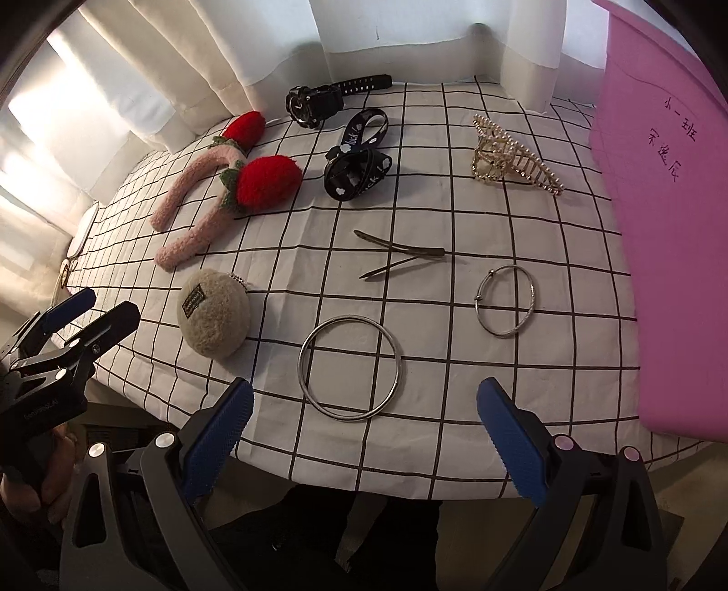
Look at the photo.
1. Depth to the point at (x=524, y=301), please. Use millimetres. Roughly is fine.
172 mm
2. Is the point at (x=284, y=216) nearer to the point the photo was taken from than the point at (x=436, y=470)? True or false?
false
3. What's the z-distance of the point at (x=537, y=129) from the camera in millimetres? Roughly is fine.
212 mm
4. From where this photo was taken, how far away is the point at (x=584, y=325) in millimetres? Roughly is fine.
156 mm
